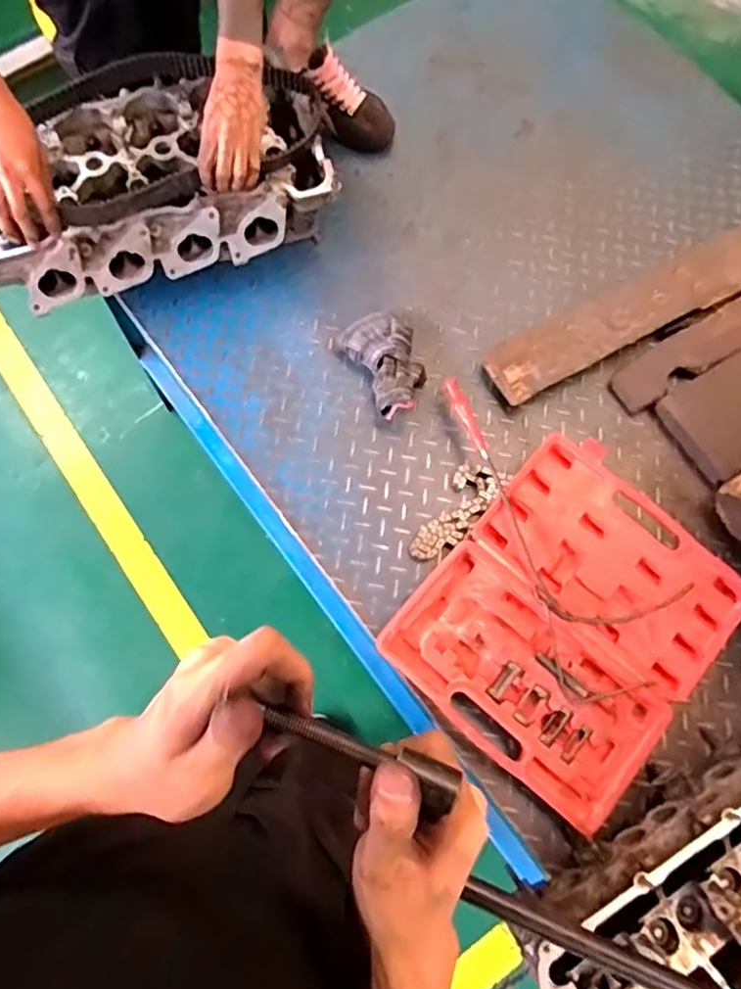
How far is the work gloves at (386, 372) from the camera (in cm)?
89.6
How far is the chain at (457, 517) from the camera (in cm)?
84.7
